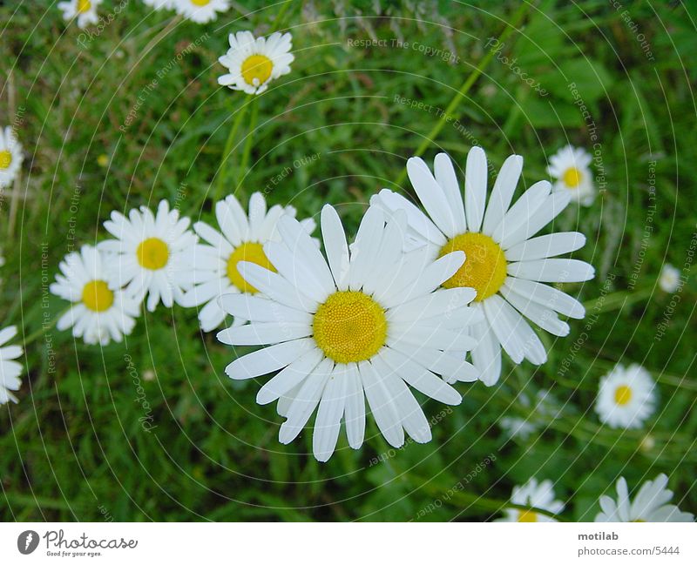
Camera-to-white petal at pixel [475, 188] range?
Approx. 7.0in

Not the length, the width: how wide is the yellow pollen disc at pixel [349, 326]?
Approx. 0.6in

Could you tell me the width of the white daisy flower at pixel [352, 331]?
Approx. 2.0in

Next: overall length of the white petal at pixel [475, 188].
Approx. 0.7in

